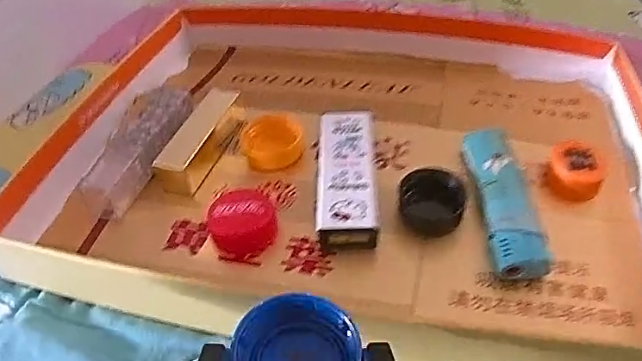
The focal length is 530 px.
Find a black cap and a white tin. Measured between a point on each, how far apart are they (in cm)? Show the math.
Black cap: pixel (432, 204), depth ≈ 21.8 cm
White tin: pixel (345, 181), depth ≈ 22.8 cm
Gap across the image ≈ 3.7 cm
Depth gap = 22.8 − 21.8 = 1.0 cm
Distance = √(gap across the image² + depth gap²) = √(3.7² + 1.0²) = 3.8 cm
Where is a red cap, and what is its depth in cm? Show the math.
Location: (243, 220)
Edge pixels: (206, 224), (277, 224)
Size in the image = 277 − 206 = 71 px
True size ≈ 3.0 cm
Distance from the camera = focal length × true size / size in the image = 530 × 3.0 / 71 = 22.4 cm
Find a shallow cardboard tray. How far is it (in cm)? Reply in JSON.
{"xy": [476, 349], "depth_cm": 15.7}
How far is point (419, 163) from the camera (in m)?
0.247
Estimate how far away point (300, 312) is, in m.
0.128
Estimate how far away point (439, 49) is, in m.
0.319
